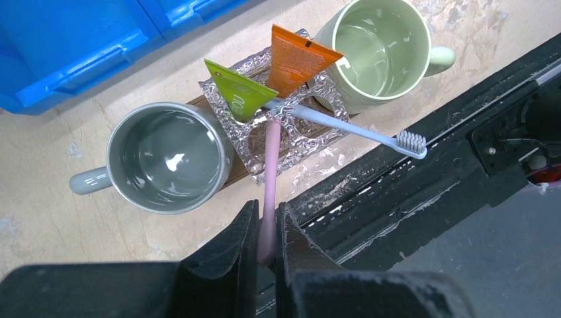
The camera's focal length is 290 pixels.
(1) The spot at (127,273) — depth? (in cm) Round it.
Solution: 3 cm
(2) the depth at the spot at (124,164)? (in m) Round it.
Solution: 0.24 m
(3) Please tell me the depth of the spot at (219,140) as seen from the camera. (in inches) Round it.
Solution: 9 in
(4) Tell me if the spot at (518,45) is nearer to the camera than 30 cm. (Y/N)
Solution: N
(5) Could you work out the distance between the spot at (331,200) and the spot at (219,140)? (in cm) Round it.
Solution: 19 cm
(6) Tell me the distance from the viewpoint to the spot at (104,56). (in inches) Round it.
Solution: 10 in
